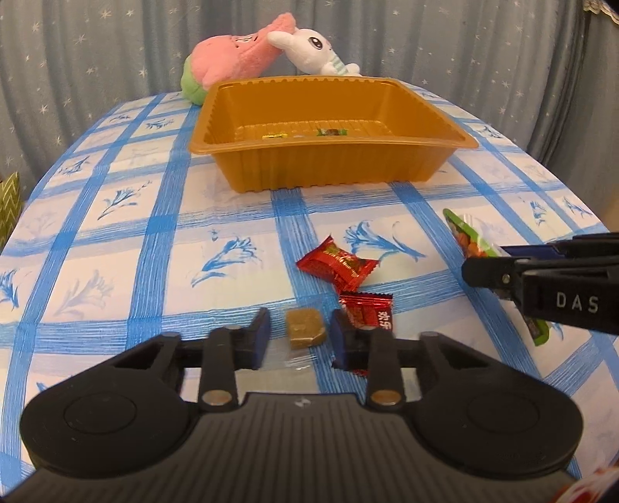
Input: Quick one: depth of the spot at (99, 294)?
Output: About 18 cm.
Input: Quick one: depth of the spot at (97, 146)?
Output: About 37 cm.
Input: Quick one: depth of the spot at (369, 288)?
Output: About 19 cm.
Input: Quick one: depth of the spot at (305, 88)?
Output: About 36 cm.
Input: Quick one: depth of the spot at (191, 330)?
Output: About 16 cm.
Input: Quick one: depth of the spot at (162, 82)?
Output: About 61 cm.
